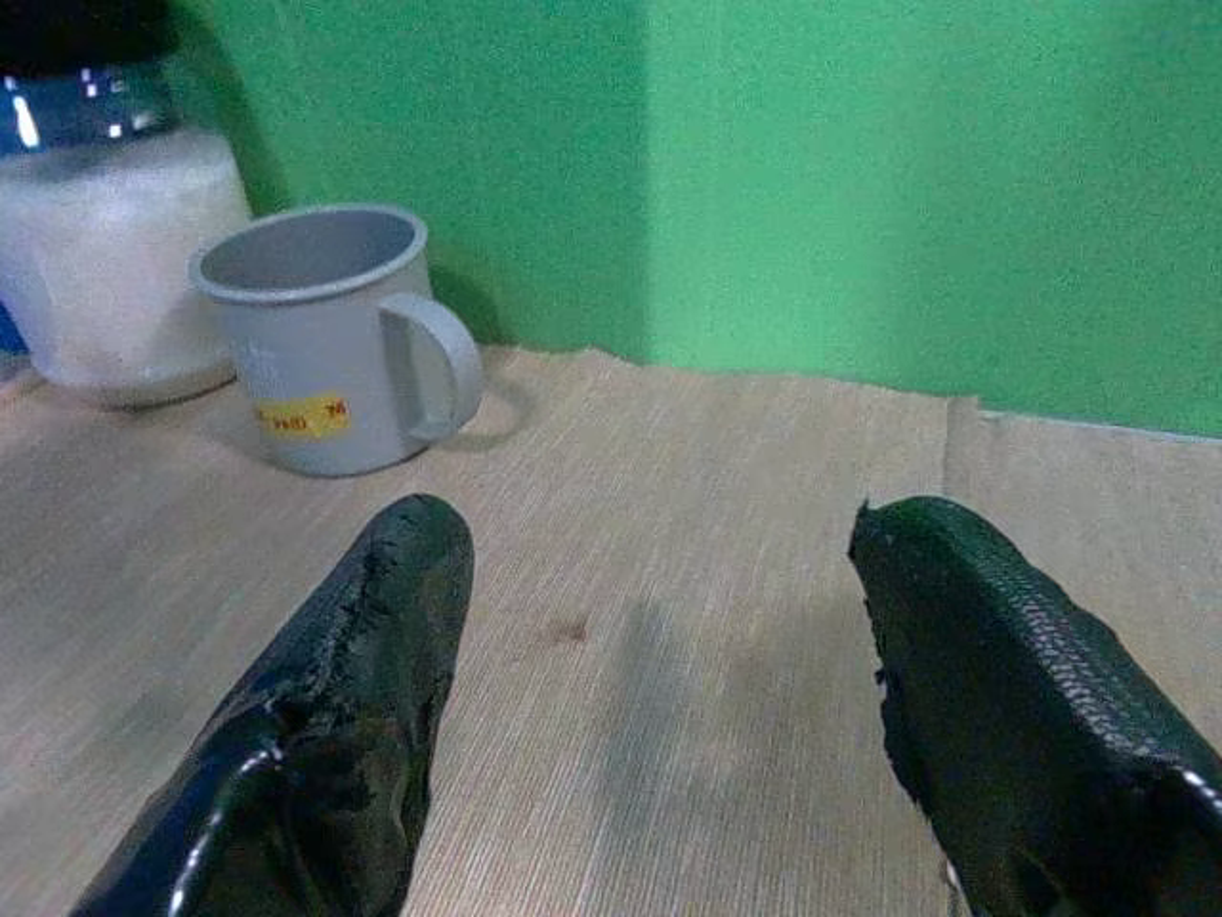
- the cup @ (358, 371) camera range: 26.1 centimeters
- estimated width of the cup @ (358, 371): 7.1 centimeters
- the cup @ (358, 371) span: 10.4 centimeters
